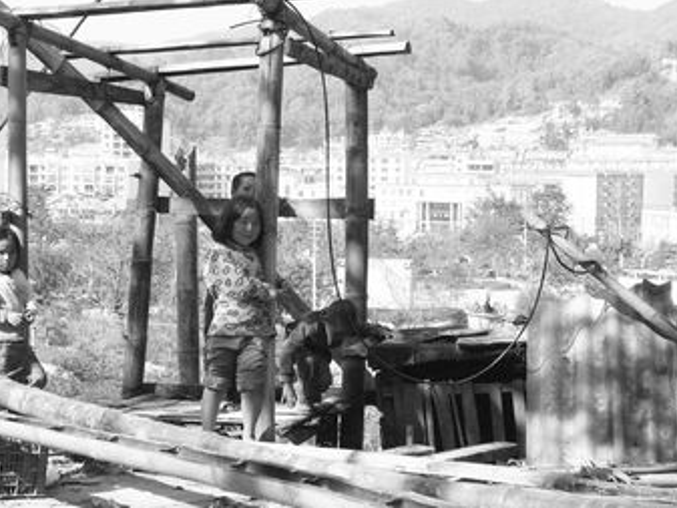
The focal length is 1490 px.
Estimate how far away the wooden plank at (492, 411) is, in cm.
842.6
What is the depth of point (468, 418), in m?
8.445
